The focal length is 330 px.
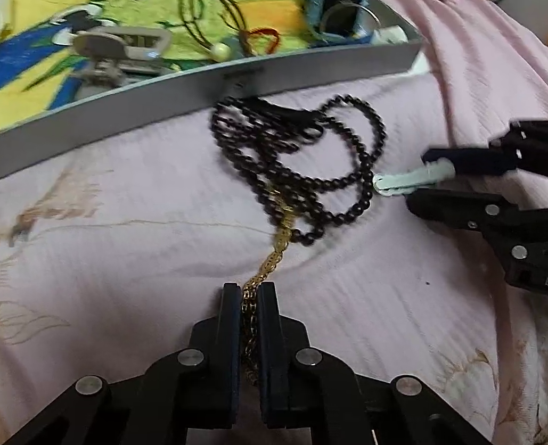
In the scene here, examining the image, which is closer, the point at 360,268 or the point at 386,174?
the point at 360,268

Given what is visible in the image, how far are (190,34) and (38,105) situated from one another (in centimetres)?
12.3

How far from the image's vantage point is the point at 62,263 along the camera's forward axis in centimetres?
11.1

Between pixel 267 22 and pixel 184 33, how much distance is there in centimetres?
7.2

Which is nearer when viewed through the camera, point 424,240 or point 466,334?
point 466,334

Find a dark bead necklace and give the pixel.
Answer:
(297, 165)

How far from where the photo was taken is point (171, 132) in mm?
160

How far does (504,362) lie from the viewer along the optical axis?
117 millimetres

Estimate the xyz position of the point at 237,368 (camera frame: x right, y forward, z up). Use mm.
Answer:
(-8, 76, -37)

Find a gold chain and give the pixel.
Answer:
[268,263]

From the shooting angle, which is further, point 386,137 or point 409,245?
point 386,137

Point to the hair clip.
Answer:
[401,181]

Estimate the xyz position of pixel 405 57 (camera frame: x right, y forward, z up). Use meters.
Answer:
(0.102, 0.210, 0.122)

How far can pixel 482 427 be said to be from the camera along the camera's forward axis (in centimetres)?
10.2

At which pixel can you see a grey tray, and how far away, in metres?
(188, 101), 0.159 metres

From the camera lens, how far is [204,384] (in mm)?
69

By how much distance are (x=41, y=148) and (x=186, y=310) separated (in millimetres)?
109

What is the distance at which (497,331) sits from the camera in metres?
0.127

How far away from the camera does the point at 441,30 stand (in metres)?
0.284

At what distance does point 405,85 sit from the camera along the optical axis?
0.215 metres

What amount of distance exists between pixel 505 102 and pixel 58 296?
1.151 ft
